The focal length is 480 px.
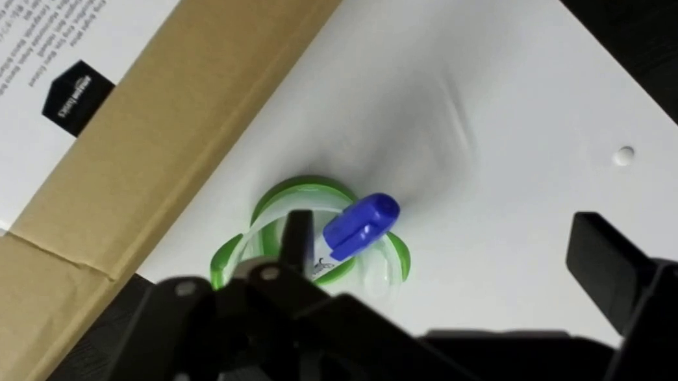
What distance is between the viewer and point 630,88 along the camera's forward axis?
301mm

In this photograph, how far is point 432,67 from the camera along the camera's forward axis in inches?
11.25

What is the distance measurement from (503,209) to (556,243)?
0.163ft

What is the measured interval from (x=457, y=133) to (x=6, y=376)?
268mm

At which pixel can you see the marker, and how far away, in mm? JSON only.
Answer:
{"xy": [357, 229], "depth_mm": 206}

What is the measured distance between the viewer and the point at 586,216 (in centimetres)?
15.0

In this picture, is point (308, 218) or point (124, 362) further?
point (308, 218)

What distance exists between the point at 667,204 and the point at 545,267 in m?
0.097

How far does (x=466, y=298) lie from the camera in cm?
34.2

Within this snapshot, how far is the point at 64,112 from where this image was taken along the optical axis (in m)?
0.193

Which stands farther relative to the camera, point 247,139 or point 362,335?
point 247,139

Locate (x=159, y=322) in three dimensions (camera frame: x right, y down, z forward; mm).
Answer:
(-36, 26, 97)

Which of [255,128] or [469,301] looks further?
[469,301]

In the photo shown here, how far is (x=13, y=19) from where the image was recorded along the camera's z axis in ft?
0.592

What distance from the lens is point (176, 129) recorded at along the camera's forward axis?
0.653 feet

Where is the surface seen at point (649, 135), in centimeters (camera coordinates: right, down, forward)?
(20.9, -3.7, 31.3)

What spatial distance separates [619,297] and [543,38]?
8.05 inches

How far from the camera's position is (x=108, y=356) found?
1.039 m
